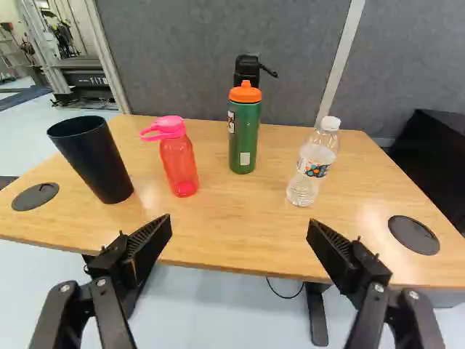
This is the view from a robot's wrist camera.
From the camera's view, which side of the pink plastic bottle located at x=176, y=152 should you push, right or left, to slide it away from the black cup?
a. left
b. right

a.

If the orange lid located at x=244, y=94 were pulled directly toward the black cup, would it move to the left or right in the image?
a. right
b. left

b.

Which way should the white cap located at x=330, y=123 be pushed to move it toward the nearest side edge of the photo, left or right?
a. right
b. left

a.

Would the test x > width / 2 evaluate to true for the white cap located at x=330, y=123?
a. yes
b. no

a.

